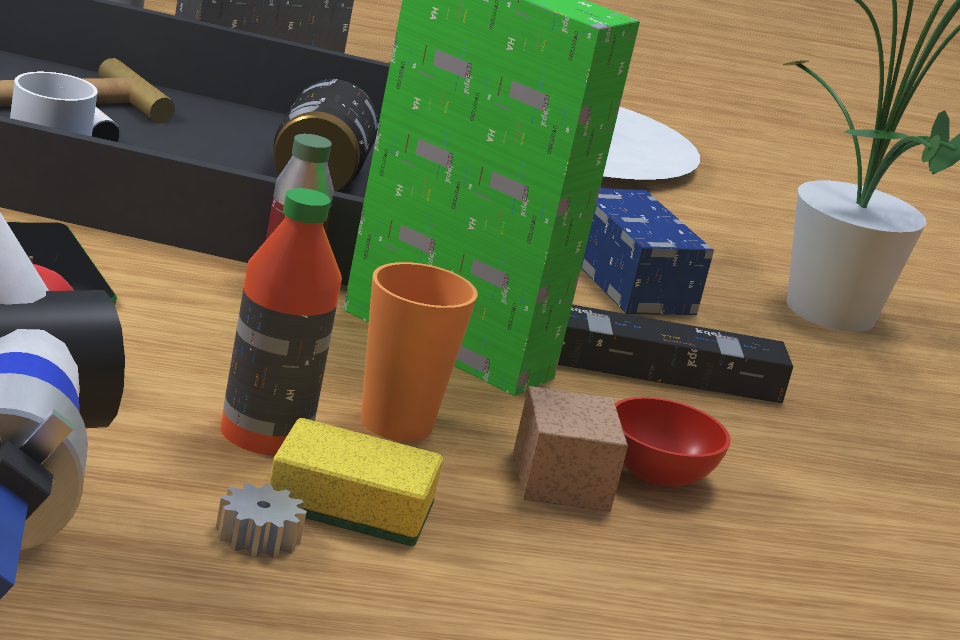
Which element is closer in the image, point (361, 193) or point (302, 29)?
point (361, 193)

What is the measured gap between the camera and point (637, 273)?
69.16 inches

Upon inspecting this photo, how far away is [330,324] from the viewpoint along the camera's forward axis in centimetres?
139.4

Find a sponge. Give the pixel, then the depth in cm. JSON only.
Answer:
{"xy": [357, 480], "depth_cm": 132.5}

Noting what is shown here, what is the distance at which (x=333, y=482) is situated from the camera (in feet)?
4.355

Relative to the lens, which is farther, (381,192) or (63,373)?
(381,192)

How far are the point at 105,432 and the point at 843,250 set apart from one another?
713 mm

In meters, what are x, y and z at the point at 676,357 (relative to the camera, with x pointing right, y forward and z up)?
(0.158, 1.645, -0.030)

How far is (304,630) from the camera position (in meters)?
1.221

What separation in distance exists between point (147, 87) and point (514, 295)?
580mm

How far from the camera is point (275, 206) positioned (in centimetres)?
164.2

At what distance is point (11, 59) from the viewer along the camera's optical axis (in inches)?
80.61

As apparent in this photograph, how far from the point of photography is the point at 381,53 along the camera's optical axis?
233.4 cm

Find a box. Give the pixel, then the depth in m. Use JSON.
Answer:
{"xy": [495, 166], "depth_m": 1.538}

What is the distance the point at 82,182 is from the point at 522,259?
1.302 feet

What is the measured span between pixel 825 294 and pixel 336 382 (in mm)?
509

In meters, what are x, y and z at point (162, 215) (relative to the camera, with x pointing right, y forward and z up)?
(-0.263, 1.698, 0.086)

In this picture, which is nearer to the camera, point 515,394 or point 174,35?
point 515,394

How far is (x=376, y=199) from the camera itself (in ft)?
5.290
